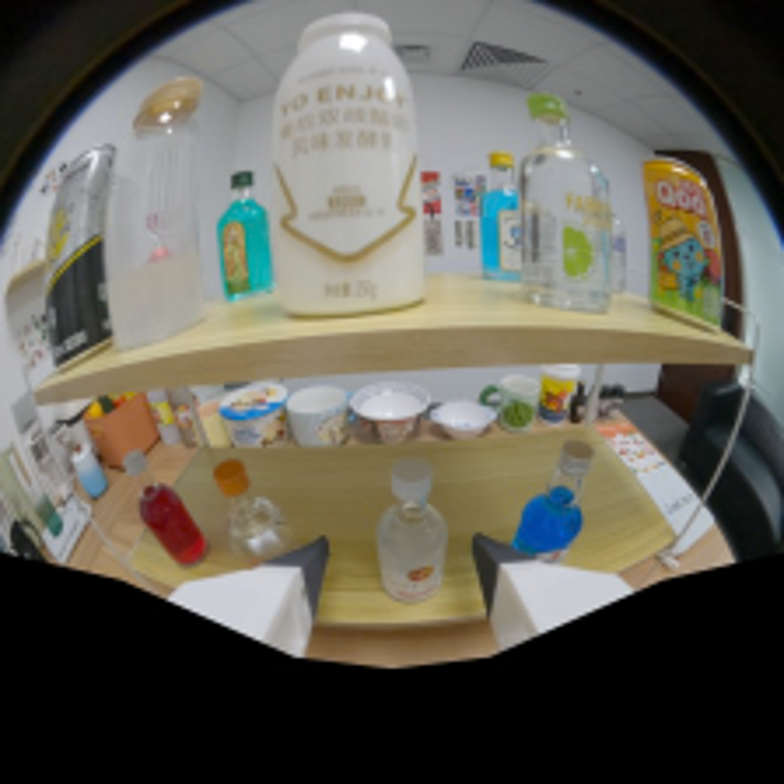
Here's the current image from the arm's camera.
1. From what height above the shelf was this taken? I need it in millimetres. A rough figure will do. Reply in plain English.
It's 187 mm up.
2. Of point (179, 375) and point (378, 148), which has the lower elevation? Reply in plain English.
It's point (179, 375).
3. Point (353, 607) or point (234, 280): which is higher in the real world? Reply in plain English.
It's point (234, 280).
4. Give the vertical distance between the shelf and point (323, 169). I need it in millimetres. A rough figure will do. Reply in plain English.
Its height is 215 mm.
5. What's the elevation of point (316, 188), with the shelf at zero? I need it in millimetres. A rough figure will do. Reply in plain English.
Its height is 210 mm.
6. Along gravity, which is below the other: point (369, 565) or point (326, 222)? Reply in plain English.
It's point (369, 565).
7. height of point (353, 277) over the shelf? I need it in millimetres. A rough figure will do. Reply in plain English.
It's 182 mm up.
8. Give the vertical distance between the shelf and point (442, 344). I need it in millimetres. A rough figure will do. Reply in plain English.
Its height is 165 mm.
